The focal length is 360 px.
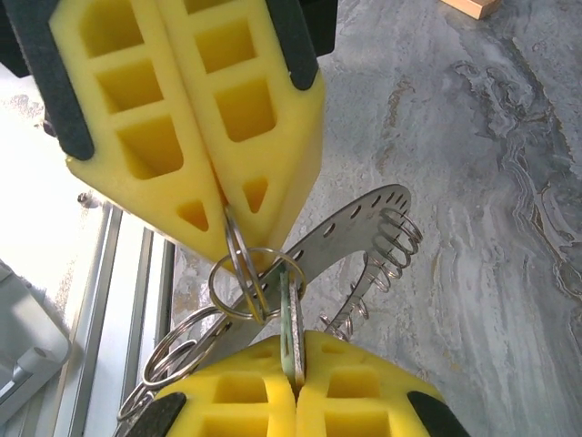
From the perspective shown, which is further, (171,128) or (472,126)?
(472,126)

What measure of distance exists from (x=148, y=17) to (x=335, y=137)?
25.6cm

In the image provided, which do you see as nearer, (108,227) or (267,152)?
(267,152)

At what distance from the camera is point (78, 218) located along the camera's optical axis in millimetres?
295

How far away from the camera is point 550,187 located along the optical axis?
0.845 feet

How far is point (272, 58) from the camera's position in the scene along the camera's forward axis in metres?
0.066

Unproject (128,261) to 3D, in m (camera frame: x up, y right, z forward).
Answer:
(-0.033, -0.124, 0.268)

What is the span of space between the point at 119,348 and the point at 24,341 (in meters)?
0.059

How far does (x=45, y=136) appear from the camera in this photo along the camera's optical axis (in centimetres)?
35.8

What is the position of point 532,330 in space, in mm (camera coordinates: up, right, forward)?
(-66, 142, 208)

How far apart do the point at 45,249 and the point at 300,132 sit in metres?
0.295

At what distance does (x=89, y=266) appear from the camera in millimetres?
268

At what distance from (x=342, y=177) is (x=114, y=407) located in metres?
0.222

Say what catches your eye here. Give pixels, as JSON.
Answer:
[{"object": "key", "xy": [289, 319]}, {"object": "keyring", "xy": [394, 238]}]

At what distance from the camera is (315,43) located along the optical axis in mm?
126

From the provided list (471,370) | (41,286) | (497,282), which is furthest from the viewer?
(41,286)

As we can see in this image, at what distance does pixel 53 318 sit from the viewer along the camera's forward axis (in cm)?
24.8

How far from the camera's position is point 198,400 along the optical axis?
6.2 centimetres
